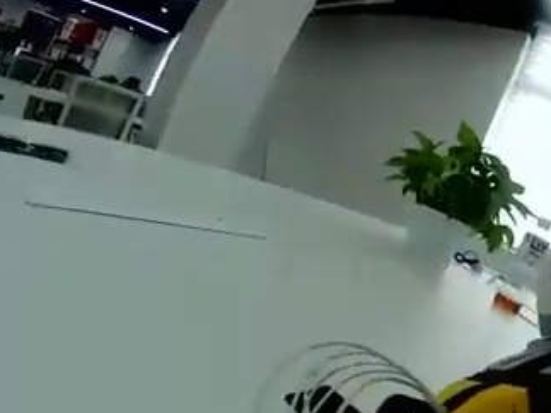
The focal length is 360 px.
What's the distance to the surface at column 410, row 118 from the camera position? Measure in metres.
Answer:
I'd say 2.364 metres.
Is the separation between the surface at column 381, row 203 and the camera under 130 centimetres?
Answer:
No.
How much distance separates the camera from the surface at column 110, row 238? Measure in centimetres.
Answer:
It's 28.1 centimetres away.
